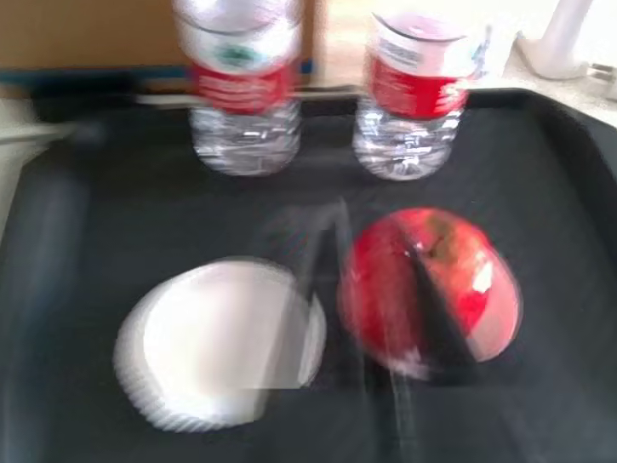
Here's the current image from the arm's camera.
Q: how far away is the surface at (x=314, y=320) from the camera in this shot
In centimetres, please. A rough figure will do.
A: around 35 cm
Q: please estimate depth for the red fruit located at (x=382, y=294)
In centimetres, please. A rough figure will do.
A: around 31 cm
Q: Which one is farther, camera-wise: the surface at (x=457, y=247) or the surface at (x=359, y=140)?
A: the surface at (x=359, y=140)
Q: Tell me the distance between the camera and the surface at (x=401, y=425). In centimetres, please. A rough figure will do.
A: around 32 cm
